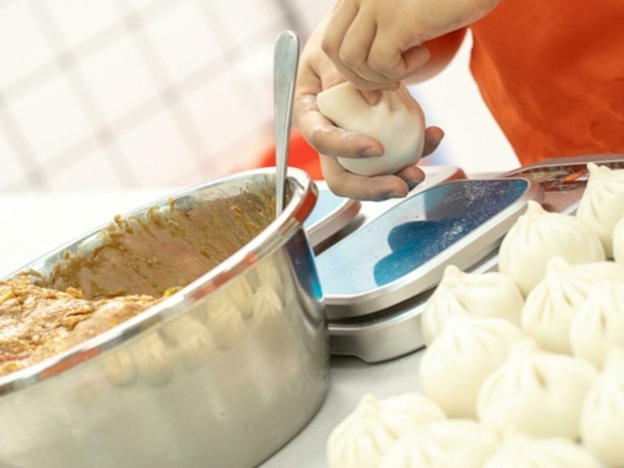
The nearer to the camera, of the metal spoon and the uncooked dough bun at (536,393), is the uncooked dough bun.
The direct distance between the metal spoon at (284,108) and the bowl rim at (118,332) works out to 257 mm.
Width-wise, the uncooked dough bun at (536,393) comes in at 58 mm.
